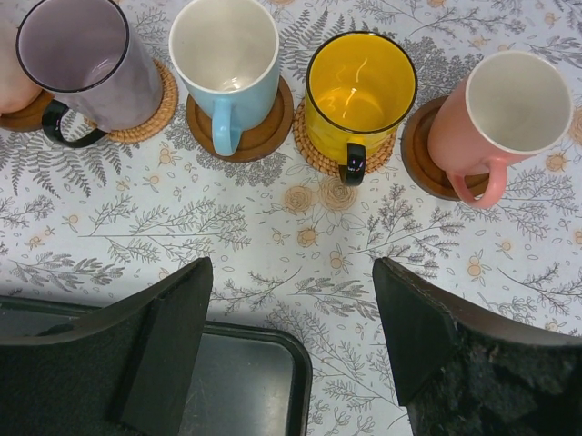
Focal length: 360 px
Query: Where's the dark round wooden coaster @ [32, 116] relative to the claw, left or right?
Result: Left
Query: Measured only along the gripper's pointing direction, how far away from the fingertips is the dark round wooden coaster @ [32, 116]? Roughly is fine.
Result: 23 cm
